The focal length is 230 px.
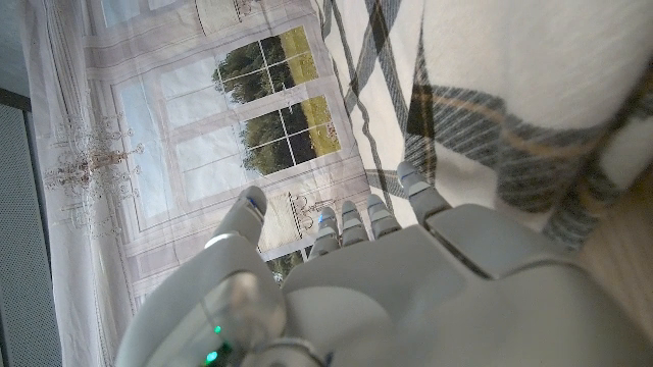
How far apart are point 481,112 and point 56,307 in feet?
2.993

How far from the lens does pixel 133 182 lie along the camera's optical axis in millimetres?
600

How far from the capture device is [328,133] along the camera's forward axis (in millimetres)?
594

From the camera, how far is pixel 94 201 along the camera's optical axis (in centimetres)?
57.9

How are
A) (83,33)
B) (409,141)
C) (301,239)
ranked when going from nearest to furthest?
(409,141) < (301,239) < (83,33)

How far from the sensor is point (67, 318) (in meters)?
0.556

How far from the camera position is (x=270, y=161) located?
589 millimetres

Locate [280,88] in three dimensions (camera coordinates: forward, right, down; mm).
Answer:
(612, -112, -250)

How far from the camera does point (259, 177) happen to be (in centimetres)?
58.4

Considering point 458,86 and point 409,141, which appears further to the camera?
point 409,141

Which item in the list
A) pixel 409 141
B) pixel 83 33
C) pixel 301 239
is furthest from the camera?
pixel 83 33

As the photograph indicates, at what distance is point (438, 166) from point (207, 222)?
553 mm

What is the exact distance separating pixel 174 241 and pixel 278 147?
0.338 meters

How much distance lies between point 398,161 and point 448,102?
161 millimetres

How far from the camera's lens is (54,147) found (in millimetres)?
612

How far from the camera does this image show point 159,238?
57.5 cm

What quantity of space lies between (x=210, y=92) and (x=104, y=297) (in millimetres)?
540

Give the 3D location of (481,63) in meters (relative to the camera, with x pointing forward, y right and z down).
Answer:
(0.110, 0.078, -0.056)

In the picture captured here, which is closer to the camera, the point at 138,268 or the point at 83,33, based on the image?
the point at 138,268

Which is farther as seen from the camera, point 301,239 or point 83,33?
point 83,33

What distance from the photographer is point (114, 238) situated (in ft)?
1.902

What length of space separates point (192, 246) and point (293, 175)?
0.298m

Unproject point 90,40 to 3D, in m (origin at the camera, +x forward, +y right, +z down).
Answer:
(0.658, -0.671, -0.397)
